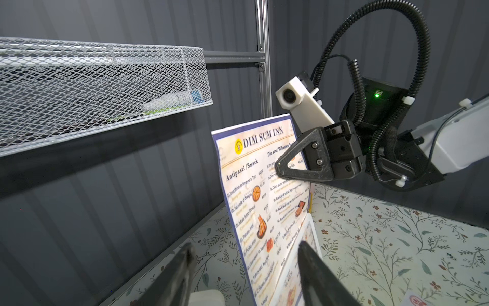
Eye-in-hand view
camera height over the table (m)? 0.396 metres
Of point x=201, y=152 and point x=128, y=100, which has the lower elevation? Point x=201, y=152
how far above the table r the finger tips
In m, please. 0.312 metres
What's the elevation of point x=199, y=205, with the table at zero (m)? 0.033 metres
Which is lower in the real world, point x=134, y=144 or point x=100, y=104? Point x=134, y=144
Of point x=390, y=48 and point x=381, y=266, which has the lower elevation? Point x=381, y=266
